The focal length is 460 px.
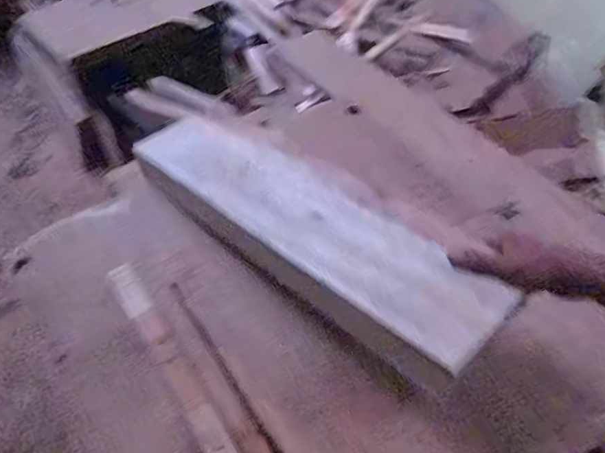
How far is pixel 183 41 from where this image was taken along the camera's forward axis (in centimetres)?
182.2

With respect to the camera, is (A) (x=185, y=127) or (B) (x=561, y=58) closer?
(A) (x=185, y=127)

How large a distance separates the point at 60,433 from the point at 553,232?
0.989 meters

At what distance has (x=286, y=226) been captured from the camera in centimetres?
64.1

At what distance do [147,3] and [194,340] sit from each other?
1.827 m

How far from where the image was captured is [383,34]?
225.1 centimetres

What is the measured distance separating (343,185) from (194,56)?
140.0 centimetres

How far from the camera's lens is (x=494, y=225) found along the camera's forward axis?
0.841m

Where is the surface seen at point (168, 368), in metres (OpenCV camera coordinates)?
(-0.182, 0.193, 0.600)

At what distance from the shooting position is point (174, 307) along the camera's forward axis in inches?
26.63

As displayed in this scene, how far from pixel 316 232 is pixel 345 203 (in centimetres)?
7.0

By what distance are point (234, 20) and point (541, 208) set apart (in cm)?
168.4

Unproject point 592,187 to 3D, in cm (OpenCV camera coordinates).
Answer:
(106.3, -14.0, 180.1)

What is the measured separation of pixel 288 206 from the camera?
0.673m

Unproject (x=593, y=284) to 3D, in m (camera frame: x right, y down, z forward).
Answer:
(0.318, 0.065, 0.527)

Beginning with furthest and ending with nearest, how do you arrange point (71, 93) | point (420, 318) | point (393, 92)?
point (71, 93)
point (393, 92)
point (420, 318)

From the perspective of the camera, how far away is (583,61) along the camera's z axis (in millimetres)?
2012

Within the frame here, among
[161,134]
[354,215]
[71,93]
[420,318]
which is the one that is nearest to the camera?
[420,318]

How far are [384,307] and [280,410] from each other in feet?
0.703

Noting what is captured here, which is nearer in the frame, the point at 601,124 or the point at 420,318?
the point at 420,318

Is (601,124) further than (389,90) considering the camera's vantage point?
Yes

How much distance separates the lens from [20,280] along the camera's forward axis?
2.458 feet

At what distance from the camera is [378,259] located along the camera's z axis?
60.0 cm
